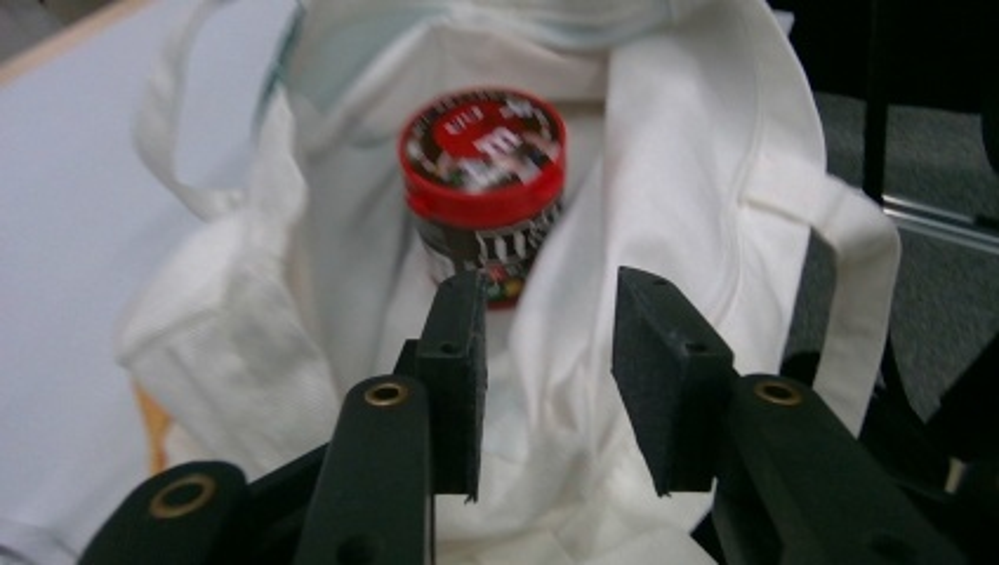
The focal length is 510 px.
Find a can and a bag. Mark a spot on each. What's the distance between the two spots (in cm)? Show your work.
Can: pixel (484, 137), depth ~ 18.9 cm
Bag: pixel (281, 307), depth ~ 14.0 cm
Gap in the image plane ~ 8.1 cm
Depth gap = 18.9 - 14.0 = 4.9 cm
Total distance = sqrt(gap in the image plane**2 + depth gap**2) = sqrt(8.1**2 + 4.9**2) = 9.5 cm
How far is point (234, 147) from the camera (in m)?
0.313
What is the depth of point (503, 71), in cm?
27.1
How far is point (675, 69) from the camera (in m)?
0.225
